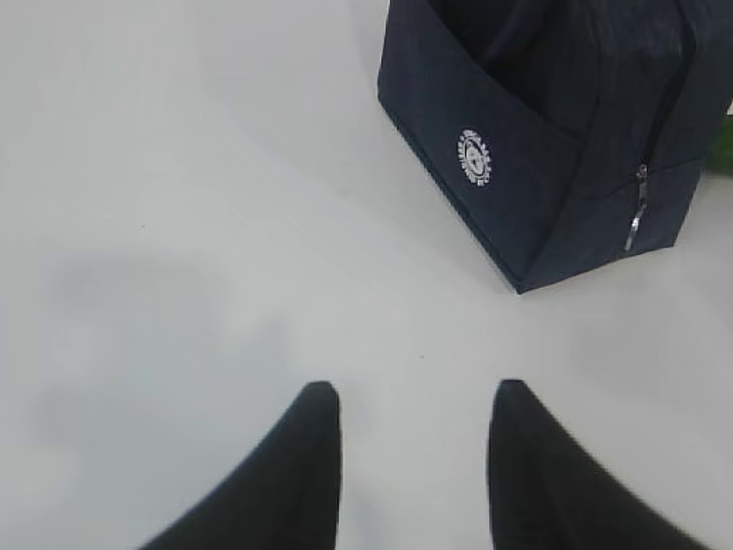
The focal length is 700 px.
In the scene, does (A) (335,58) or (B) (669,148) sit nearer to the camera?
(B) (669,148)

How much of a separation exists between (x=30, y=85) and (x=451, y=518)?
17.02 inches

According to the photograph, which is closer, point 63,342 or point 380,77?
point 63,342

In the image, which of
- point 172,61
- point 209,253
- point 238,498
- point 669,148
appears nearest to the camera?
point 238,498

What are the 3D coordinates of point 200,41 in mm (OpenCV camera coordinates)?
(-134, -188, 566)

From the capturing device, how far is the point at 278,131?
503 millimetres

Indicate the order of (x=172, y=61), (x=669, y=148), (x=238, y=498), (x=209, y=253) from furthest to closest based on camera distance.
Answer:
1. (x=172, y=61)
2. (x=209, y=253)
3. (x=669, y=148)
4. (x=238, y=498)

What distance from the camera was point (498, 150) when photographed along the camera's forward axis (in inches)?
14.44

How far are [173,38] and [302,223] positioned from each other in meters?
0.225

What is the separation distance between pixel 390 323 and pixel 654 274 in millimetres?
171

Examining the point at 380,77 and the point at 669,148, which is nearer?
the point at 669,148

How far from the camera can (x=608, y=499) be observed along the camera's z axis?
82 millimetres

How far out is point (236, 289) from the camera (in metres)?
0.421

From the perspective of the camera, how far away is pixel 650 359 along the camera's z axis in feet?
1.299

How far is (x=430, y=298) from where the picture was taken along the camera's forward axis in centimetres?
41.8

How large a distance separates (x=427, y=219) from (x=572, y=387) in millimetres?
142

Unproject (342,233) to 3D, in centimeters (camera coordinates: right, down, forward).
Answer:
(-1.5, -2.7, 44.8)

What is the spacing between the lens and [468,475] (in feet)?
1.165

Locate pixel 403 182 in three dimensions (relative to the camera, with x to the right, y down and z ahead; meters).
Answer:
(0.025, -0.064, 0.475)

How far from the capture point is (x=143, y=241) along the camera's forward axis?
0.442 m

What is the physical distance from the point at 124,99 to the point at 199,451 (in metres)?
0.286

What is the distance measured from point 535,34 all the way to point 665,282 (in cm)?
19.4

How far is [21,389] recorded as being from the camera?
0.384 metres
